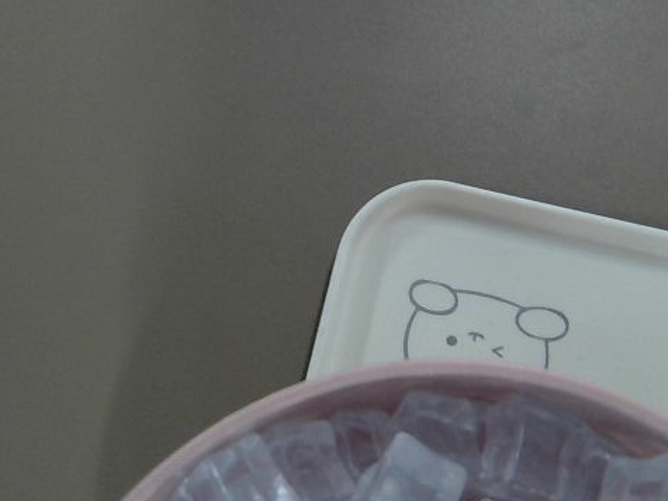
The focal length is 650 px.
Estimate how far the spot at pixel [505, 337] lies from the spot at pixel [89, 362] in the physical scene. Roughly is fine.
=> 6 in
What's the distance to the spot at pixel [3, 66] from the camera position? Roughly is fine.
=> 11 in
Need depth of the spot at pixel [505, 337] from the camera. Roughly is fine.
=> 10 in
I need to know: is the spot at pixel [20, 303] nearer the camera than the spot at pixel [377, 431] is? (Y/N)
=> N
